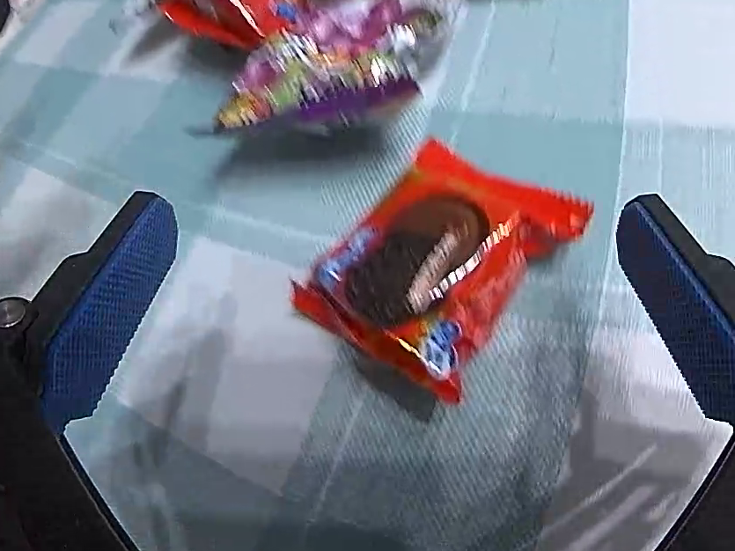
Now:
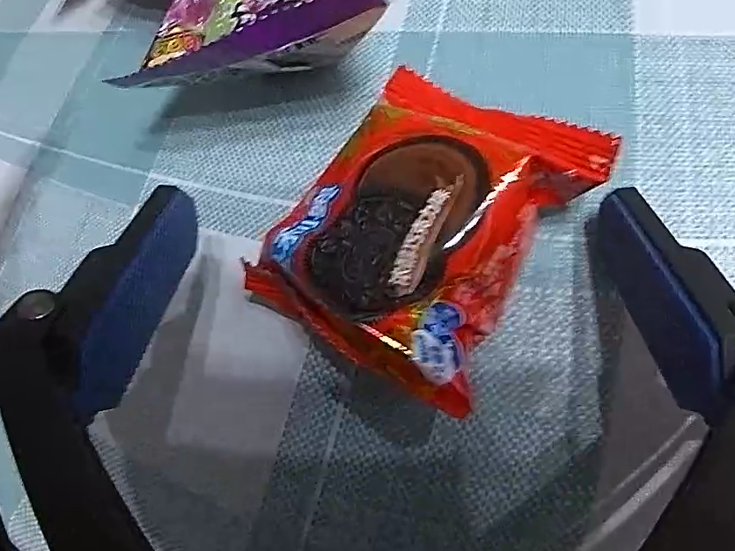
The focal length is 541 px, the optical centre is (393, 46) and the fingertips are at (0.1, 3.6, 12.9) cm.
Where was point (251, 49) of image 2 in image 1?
[311, 118]
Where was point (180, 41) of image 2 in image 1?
[250, 104]
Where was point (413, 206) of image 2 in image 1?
[427, 246]
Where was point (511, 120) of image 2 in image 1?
[512, 186]
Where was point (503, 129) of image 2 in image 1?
[505, 193]
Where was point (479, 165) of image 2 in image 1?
[481, 219]
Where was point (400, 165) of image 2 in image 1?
[421, 215]
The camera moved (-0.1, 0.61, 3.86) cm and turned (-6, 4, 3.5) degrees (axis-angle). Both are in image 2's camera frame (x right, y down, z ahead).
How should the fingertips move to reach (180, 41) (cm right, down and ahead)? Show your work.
Match in image 1: (250, 104)
Lens distortion: too large to triangulate
Depth ≈ 16.4 cm
Right of the camera ≈ -6.9 cm
Down from the camera ≈ -0.2 cm
Offset = (right, down, depth) − fingertips = (-6.9, -0.2, 16.4) − (0.1, 3.6, 12.9) = (-7.0, -3.8, 3.5) cm
Would closing now pinch that exact spot? no
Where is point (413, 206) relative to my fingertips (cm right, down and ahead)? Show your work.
Match in image 1: (427, 246)
Lens distortion: too large to triangulate
Depth ≈ 10.9 cm
Right of the camera = (x − centre x) × depth / focal length = (413 − 393) × 10.9 / 541 = 0.4 cm
Down from the camera = (y − centre y) × depth / focal length = (206 − 46) × 10.9 / 541 = 3.2 cm
Offset = (right, down, depth) − fingertips = (0.4, 3.2, 10.9) − (0.1, 3.6, 12.9) = (0.3, -0.4, -2.0) cm
Would closing now pinch that exact spot? yes
